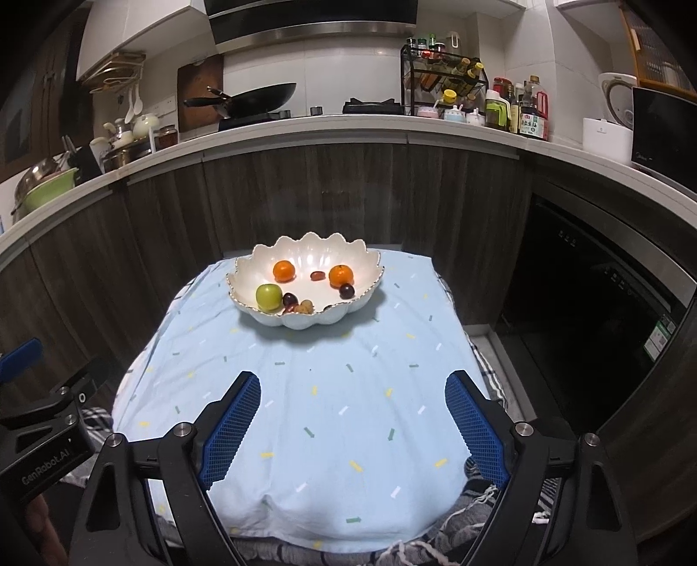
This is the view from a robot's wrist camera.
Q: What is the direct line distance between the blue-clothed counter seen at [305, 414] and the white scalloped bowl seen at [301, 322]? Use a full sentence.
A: The estimated distance from the white scalloped bowl seen at [301, 322] to the blue-clothed counter seen at [305, 414] is 13.2 cm.
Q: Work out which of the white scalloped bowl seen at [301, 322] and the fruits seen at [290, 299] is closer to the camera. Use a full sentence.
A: Of the white scalloped bowl seen at [301, 322] and the fruits seen at [290, 299], the lower depth value goes to the white scalloped bowl.
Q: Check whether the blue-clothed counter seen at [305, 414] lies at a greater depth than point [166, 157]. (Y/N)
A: N
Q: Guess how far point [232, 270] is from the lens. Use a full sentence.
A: The camera is separated from point [232, 270] by 59.1 cm.
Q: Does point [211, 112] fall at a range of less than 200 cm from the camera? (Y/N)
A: Y
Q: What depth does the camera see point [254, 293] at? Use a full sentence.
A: The camera sees point [254, 293] at a depth of 49.0 cm.
